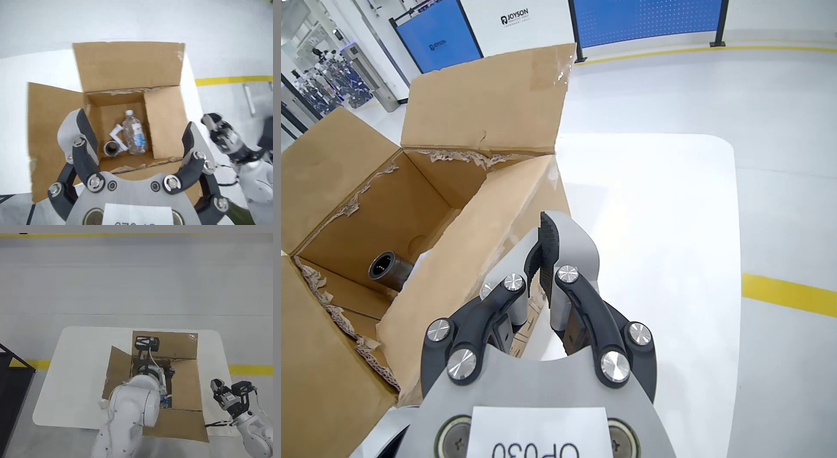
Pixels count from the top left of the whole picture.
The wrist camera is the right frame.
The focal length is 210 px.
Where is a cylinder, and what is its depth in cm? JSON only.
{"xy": [386, 269], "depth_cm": 32.0}
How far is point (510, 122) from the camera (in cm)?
24.2
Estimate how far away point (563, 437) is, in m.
0.047
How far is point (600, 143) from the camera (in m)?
0.463
